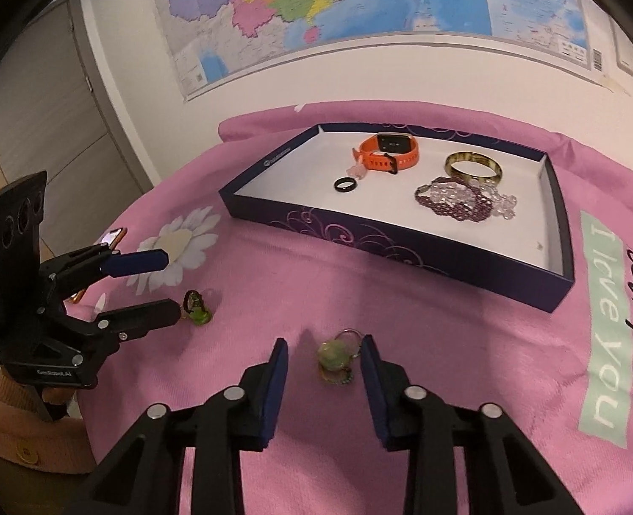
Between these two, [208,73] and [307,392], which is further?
[208,73]

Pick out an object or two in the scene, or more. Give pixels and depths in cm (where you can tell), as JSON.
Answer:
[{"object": "dark blue tray", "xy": [389, 237], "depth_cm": 15.5}, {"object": "black ring", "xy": [345, 184]}, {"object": "gold chain", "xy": [197, 307]}, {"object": "phone", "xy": [111, 237], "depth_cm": 33.4}, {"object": "orange watch", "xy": [387, 152]}, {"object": "gold bangle", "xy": [473, 167]}]

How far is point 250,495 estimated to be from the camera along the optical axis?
3.26 inches

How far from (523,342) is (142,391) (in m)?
0.247

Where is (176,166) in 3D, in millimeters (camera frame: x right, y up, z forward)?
(-623, 422, 997)

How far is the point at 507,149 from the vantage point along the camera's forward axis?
20.5 cm

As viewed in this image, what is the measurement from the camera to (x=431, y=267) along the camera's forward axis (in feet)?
0.496

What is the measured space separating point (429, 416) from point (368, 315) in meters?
0.085

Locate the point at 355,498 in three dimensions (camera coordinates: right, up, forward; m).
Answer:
(0.017, -0.104, 0.075)

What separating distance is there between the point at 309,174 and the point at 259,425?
25.9cm

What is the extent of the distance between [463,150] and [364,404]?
26.9cm

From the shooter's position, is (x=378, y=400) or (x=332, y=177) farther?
(x=332, y=177)

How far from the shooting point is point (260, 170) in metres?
0.281

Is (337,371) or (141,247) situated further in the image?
(141,247)

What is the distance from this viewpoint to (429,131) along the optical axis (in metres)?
0.253

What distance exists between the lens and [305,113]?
421 mm

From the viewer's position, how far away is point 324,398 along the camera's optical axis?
0.116 metres

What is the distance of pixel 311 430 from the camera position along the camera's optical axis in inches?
4.11
